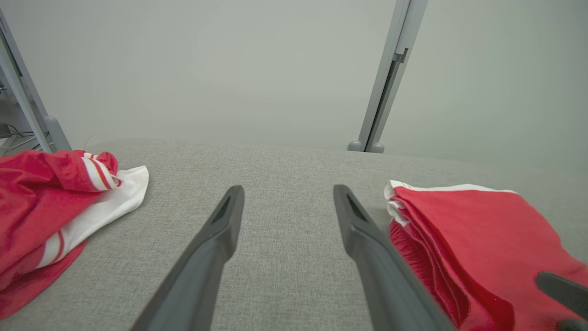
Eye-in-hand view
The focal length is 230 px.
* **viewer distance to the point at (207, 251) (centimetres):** 7.0
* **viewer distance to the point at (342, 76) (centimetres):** 59.9
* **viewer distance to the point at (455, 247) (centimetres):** 14.5
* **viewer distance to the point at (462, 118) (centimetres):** 65.3
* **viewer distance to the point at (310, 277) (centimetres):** 17.6
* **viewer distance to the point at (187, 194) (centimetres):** 24.6
